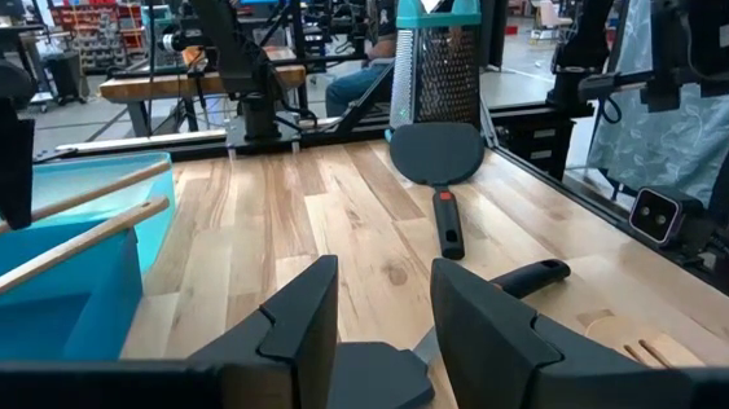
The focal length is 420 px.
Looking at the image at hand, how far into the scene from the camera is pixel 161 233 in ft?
1.52

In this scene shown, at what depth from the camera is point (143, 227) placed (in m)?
0.41

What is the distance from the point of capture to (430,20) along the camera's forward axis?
1.997 feet

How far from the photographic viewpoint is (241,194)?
1.914 ft

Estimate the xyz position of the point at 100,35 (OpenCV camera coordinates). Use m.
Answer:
(-2.804, -1.791, 4.346)

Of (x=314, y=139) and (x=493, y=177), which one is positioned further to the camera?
(x=314, y=139)

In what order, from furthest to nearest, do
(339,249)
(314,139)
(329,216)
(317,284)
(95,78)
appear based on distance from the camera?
(95,78) → (314,139) → (329,216) → (339,249) → (317,284)

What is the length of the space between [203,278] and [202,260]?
1.37 inches

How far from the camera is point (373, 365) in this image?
0.29m

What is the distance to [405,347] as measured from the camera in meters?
0.31

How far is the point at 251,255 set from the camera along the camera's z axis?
43.6 cm

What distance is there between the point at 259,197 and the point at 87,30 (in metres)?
4.99

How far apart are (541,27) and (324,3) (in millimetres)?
2856

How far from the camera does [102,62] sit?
4426mm

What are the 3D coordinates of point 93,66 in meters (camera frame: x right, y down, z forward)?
(-2.918, -1.485, 4.409)

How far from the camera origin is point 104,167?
570 mm

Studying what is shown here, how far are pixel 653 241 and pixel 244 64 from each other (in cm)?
57.2

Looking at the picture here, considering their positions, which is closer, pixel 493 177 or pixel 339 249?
pixel 339 249

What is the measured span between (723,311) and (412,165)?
0.36 metres

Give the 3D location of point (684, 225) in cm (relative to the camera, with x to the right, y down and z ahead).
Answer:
(29.8, 2.0, 39.7)

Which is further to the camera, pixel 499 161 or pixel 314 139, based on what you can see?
pixel 314 139

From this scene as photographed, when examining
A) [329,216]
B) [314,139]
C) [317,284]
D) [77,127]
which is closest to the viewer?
[317,284]

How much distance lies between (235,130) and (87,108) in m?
4.94
